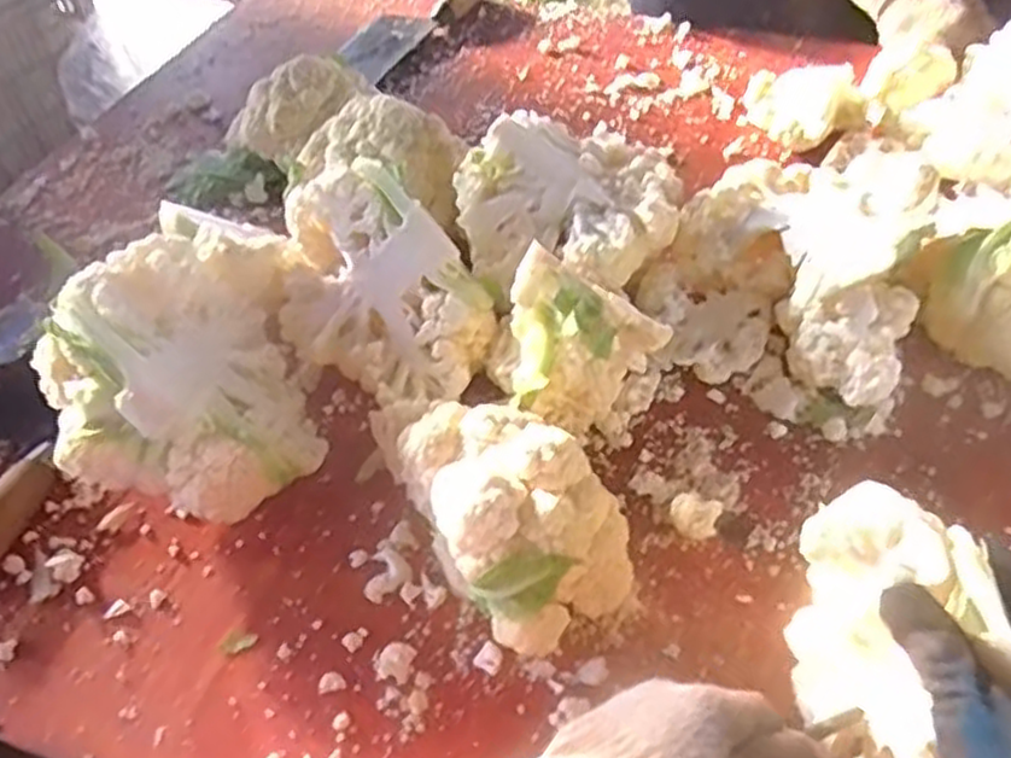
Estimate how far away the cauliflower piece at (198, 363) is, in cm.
52.8
